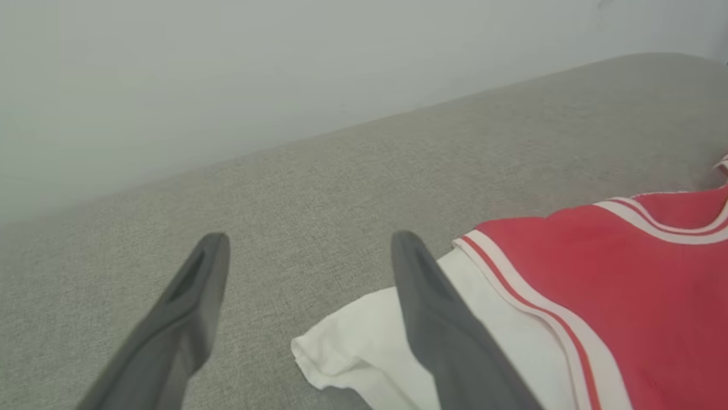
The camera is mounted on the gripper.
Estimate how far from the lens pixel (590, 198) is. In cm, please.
30.9 cm.
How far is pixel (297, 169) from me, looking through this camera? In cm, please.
36.0 cm.
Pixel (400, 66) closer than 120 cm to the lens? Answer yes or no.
Yes.
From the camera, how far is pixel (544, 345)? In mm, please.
194 mm.
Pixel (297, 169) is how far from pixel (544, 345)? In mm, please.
239 mm.
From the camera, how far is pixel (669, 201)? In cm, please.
26.8 cm.
